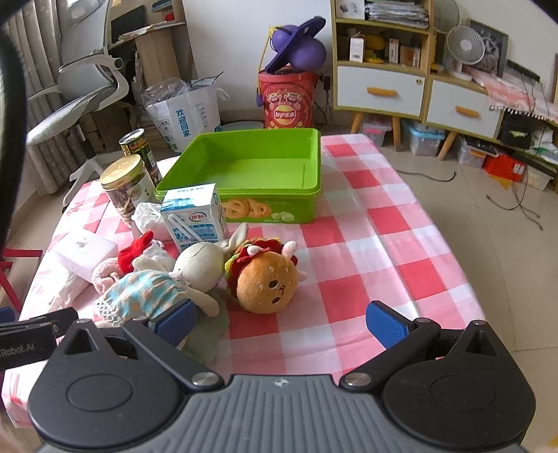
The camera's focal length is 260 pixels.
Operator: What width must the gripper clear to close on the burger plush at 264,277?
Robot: 7.1 cm
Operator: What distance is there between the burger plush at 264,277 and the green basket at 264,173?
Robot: 28.5 cm
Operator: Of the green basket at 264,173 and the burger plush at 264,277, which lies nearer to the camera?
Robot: The burger plush
